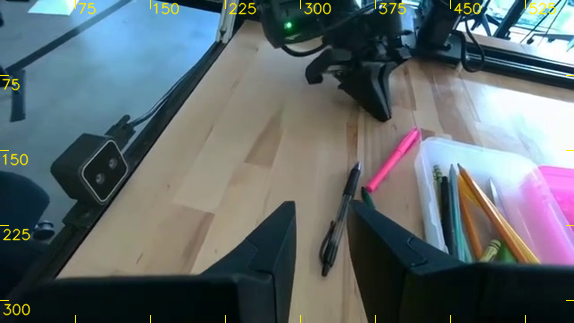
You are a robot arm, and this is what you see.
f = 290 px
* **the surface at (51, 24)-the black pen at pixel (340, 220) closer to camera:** The black pen at pixel (340, 220).
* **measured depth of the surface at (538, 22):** 2.663 m.
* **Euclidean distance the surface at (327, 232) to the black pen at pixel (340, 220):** 0.018 m.
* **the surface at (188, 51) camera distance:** 2.220 m.
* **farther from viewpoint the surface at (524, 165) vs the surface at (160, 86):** The surface at (160, 86).
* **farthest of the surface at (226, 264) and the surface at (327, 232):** The surface at (327, 232).
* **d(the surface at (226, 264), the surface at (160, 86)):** 2.079 m.
